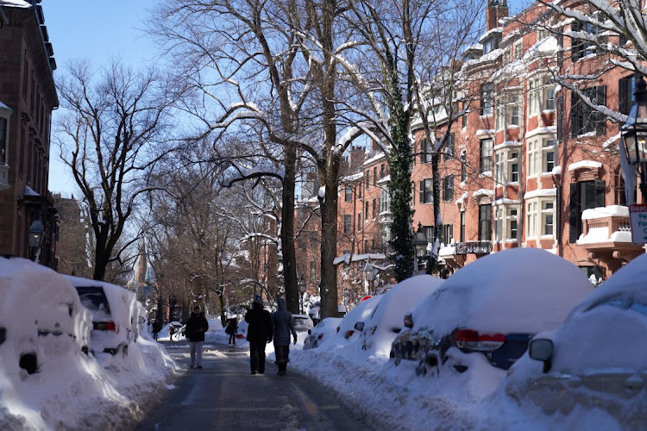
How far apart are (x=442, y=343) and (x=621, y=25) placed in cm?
1100

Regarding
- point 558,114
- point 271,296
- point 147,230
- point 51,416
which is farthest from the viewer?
point 271,296

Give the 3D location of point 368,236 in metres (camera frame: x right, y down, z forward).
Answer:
(3.97, 1.85, 79.75)

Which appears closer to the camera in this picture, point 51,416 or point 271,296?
point 51,416

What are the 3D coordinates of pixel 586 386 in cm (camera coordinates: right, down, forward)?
(158, 103, 549)

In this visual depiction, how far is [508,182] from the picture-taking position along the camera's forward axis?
161 ft

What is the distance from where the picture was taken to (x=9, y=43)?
127 feet

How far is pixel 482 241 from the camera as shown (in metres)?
52.1

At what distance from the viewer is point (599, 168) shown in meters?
40.6

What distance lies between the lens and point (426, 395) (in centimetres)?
989

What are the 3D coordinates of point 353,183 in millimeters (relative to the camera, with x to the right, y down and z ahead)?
(1327, -1443, 40594)

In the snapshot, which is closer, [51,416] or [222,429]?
[51,416]

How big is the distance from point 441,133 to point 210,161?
3239 centimetres

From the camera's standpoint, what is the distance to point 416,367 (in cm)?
1097

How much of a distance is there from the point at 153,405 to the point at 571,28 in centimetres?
3018

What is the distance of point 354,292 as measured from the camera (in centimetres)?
7231

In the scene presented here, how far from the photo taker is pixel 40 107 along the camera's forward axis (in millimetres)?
49094

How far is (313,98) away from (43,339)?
20.5m

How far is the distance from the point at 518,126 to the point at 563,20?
13953 mm

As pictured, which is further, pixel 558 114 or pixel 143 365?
pixel 558 114

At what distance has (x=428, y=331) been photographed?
10.8m

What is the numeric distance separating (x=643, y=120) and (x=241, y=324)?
130ft

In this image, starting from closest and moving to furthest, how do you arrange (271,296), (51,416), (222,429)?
1. (51,416)
2. (222,429)
3. (271,296)
